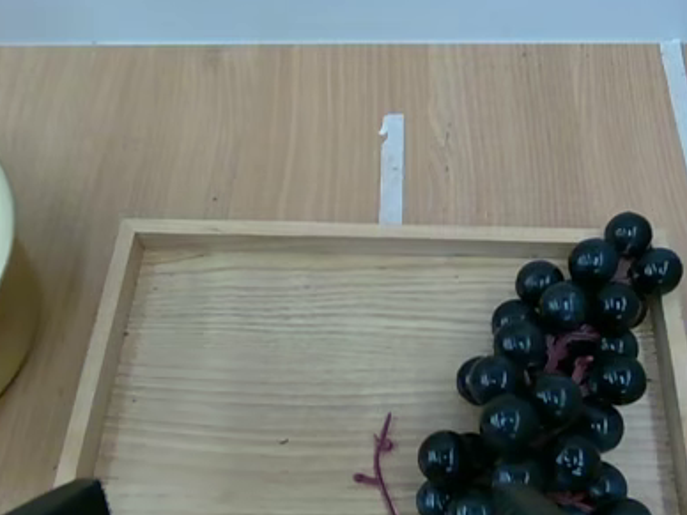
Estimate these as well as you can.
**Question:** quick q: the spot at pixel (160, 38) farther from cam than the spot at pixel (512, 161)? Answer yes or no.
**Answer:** Yes.

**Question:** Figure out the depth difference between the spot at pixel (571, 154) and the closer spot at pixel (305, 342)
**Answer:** 5.8 cm.

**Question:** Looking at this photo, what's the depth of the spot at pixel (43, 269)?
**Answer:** 35.8 cm.

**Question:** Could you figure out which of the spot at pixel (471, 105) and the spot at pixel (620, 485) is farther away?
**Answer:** The spot at pixel (471, 105).

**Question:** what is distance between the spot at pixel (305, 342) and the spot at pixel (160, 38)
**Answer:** 23.4 cm.

